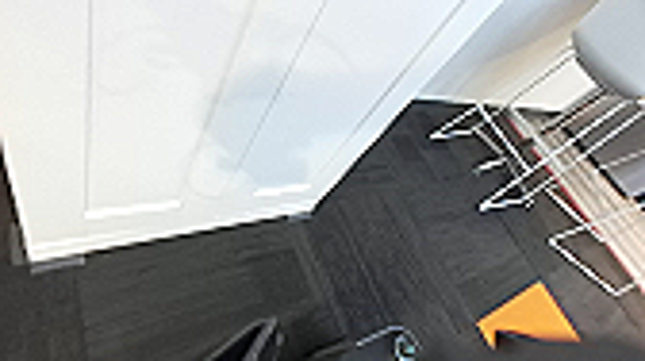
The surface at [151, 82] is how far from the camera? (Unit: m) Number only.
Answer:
0.53
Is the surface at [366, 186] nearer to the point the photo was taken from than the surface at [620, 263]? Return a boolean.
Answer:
true
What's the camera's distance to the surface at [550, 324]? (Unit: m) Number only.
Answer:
1.50
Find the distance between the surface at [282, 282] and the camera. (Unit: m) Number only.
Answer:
1.06
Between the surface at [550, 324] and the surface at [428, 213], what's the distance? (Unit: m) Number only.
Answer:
0.72
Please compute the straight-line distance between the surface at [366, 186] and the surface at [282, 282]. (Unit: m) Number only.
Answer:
0.61
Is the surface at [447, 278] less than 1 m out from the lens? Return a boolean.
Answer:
false
